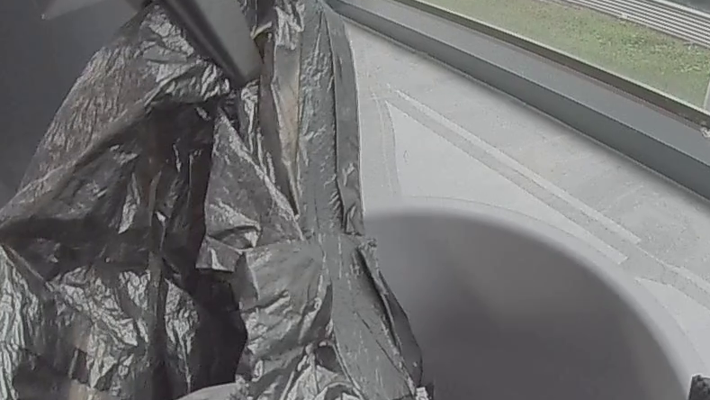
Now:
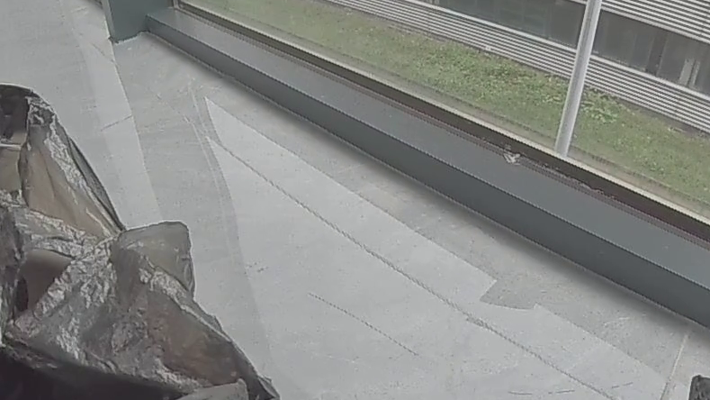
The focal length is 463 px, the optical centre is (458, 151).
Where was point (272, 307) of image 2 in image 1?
hidden
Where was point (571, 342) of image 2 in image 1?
out of view
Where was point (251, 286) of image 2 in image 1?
hidden
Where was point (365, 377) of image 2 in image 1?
hidden
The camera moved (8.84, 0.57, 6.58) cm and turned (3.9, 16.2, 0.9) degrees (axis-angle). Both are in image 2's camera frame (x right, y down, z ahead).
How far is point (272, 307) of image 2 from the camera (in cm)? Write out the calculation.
Match in image 1: hidden, so can't triangulate
Depth by eye: about 39.0 cm
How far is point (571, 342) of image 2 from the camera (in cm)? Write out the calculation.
Match in image 1: out of view, so can't triangulate
Depth by eye: about 38.2 cm
